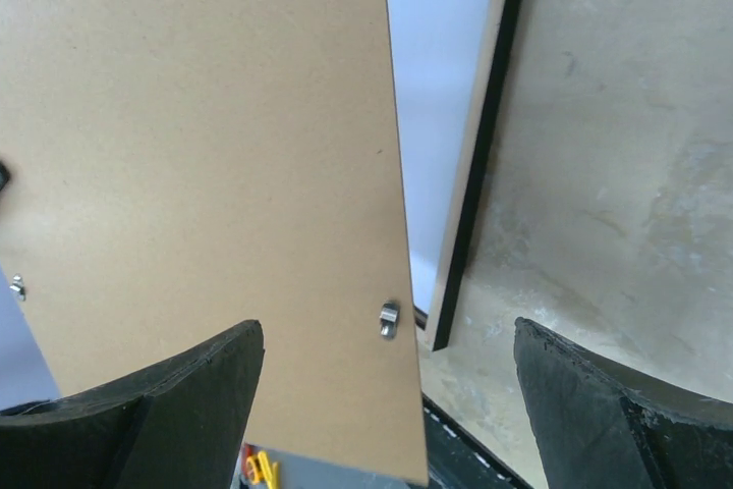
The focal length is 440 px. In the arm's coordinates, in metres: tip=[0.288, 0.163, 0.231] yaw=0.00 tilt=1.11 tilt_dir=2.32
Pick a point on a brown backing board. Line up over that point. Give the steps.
Brown backing board: pixel (184, 121)
Spot straight below the gripper: (668, 272)
Gap right in the image: about -0.109 m
Gap up in the image: about 0.080 m
Image right, in the arm's axes = (cos(yaw), sin(yaw)) = (cos(0.00), sin(0.00)) = (1.000, 0.000)
Image up, in the arm's axes = (-sin(yaw), cos(yaw)) = (0.000, 1.000)
Move = gap right * image right + gap up * image up = -0.109 * (1.000, 0.000) + 0.080 * (0.000, 1.000) = (-0.109, 0.080) m
Target = tip + move = (0.288, 0.163) + (-0.109, 0.080) = (0.179, 0.243) m
Length of the move = sqrt((-0.109)^2 + 0.080^2) = 0.135 m
Lined up before the move (within 0.02 m)? 0.135 >= 0.02, so no
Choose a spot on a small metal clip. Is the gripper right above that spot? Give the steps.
Small metal clip: pixel (391, 306)
Spot straight below the gripper: (668, 272)
Gap right in the image: about -0.045 m
Gap up in the image: about -0.005 m
Image right, in the arm's axes = (cos(yaw), sin(yaw)) = (cos(0.00), sin(0.00)) = (1.000, 0.000)
Image up, in the arm's axes = (-sin(yaw), cos(yaw)) = (0.000, 1.000)
Move = gap right * image right + gap up * image up = -0.045 * (1.000, 0.000) + (-0.005) * (0.000, 1.000) = (-0.045, -0.005) m
Target = tip + move = (0.288, 0.163) + (-0.045, -0.005) = (0.243, 0.158) m
Length of the move = sqrt((-0.045)^2 + (-0.005)^2) = 0.045 m
Lined up (within 0.02 m)? 0.045 >= 0.02, so no
